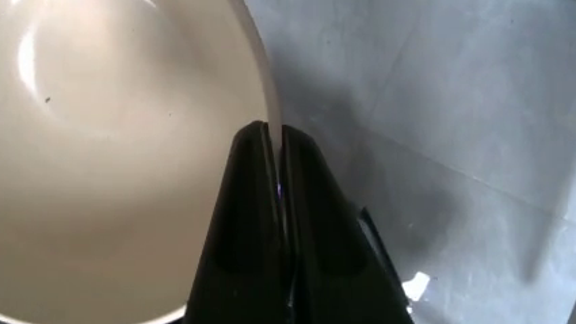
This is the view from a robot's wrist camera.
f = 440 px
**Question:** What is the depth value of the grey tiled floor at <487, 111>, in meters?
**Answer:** 0.674

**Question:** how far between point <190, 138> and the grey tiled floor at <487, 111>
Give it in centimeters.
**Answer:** 60.0

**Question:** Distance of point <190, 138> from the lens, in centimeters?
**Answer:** 17.2

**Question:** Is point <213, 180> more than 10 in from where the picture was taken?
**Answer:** no

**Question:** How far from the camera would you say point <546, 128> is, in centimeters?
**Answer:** 66.8

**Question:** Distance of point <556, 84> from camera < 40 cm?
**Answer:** no

